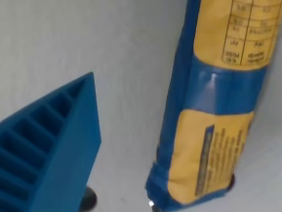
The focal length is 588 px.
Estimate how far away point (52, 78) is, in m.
0.267
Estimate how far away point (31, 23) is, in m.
0.255
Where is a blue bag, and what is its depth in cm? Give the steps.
Position in the image: (232, 39)
Opposite edges: (181, 34), (271, 57)
Size in the image = sqrt((271 - 181)^2 + (57 - 34)^2) = 93 px
Physical size: about 3.8 cm
Depth = focal length * physical size / size in the image = 588 * 3.8 / 93 = 24.0 cm
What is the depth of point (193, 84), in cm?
24.0
